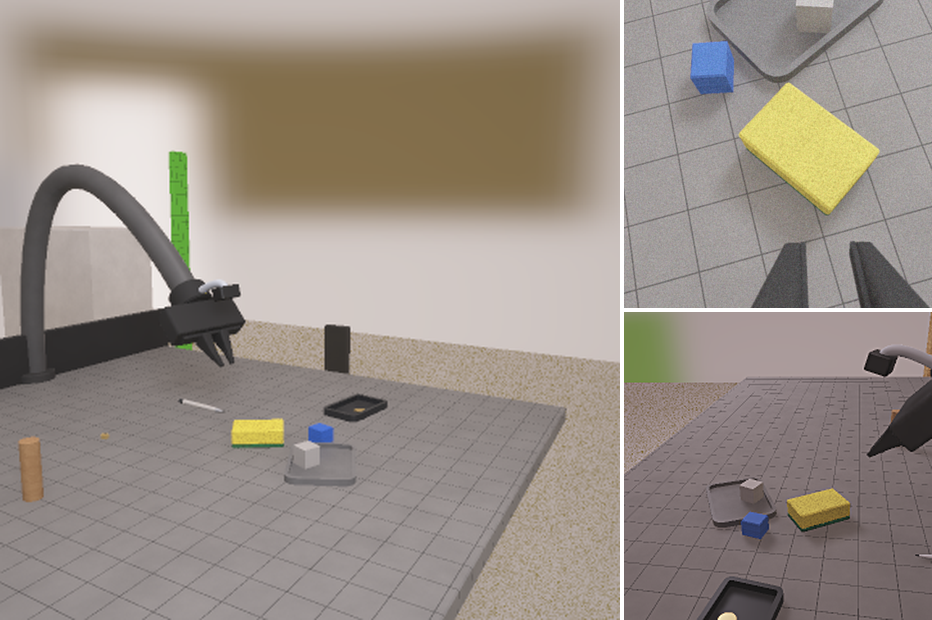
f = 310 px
Which is farther out, the sponge at pixel (808, 147) or the tray at pixel (771, 15)? Use a full sentence.
Of the pair the sponge at pixel (808, 147) and the tray at pixel (771, 15), the one farther out is the tray.

Tell me how far it is between the block at pixel (712, 67) and the tray at pixel (771, 15). Use a full sentence.
Measured in 3D, the distance from the block at pixel (712, 67) to the tray at pixel (771, 15) is 8.6 cm.

Need the farther of point (744, 19) and the block at pixel (712, 67) from the camera. Use a full sentence.
Between point (744, 19) and the block at pixel (712, 67), the greater distance from the camera belongs to point (744, 19).

what depth is point (820, 238) at
Use a full sentence.
The depth at point (820, 238) is 23.0 cm.

How far is it from the sponge at pixel (808, 147) over to point (860, 161)? Use a full sentence.
The sponge at pixel (808, 147) and point (860, 161) sit about 3.8 cm from each other.

Is point (823, 180) less than 30 cm out from the lens? Answer yes or no.
yes

Let me know the depth of point (860, 161). Use a full sentence.
The distance from the camera to point (860, 161) is 21.4 cm.

Distance of point (839, 292) from the lens? Use a full sentence.
Measured from the camera, point (839, 292) is 21.6 cm away.

